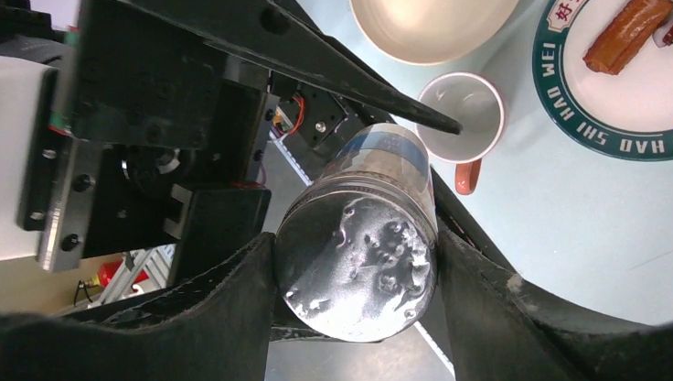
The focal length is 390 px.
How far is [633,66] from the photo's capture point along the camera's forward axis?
345 millimetres

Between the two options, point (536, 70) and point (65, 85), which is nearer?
point (65, 85)

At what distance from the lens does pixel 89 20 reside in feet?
0.346

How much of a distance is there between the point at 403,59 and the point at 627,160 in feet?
0.805

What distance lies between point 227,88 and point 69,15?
0.596 metres

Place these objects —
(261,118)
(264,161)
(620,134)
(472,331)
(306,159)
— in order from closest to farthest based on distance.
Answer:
(472,331)
(261,118)
(620,134)
(306,159)
(264,161)

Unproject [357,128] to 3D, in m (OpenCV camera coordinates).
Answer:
(0.028, -0.081, 0.516)

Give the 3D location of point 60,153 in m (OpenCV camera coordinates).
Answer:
(-0.082, -0.011, 0.122)

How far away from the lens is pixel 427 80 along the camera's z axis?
45.7 cm

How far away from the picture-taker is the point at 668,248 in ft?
1.194

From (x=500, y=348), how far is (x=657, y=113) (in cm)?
38.6

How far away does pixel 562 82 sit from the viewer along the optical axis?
37.4 centimetres

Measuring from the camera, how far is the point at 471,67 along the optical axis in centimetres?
42.7

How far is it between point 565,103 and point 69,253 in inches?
16.16

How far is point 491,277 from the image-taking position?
9.2 centimetres

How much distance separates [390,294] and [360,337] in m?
0.019

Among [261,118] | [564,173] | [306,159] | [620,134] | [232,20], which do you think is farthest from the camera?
[306,159]

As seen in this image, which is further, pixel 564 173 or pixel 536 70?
pixel 564 173

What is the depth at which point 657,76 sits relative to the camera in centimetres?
33.7

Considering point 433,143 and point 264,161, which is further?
point 264,161

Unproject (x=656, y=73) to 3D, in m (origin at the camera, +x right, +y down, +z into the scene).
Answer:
(0.292, -0.106, 0.337)

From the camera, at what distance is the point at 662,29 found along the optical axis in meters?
0.321

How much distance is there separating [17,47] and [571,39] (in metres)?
0.420
